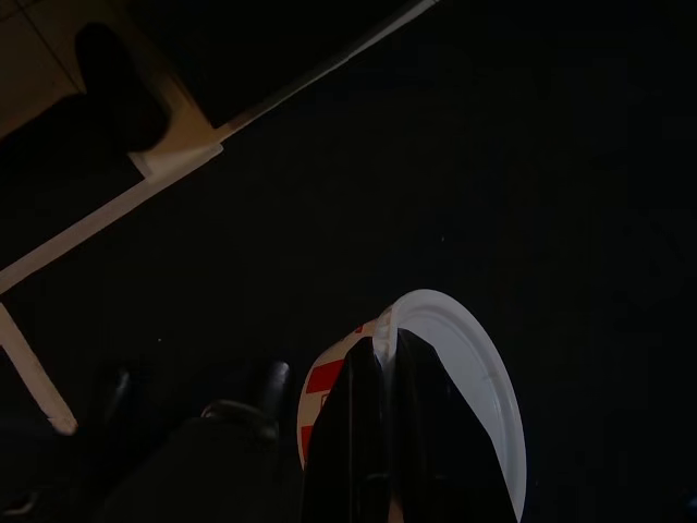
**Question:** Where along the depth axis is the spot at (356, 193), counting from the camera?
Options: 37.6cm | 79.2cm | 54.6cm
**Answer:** 54.6cm

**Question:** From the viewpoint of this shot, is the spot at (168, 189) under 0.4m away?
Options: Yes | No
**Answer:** No

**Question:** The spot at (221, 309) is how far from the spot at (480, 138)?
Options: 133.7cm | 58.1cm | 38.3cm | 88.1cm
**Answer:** 38.3cm

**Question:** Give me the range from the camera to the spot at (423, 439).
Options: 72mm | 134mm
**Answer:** 72mm

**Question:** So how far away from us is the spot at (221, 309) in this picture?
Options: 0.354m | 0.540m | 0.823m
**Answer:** 0.540m

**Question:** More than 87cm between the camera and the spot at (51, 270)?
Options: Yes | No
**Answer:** No

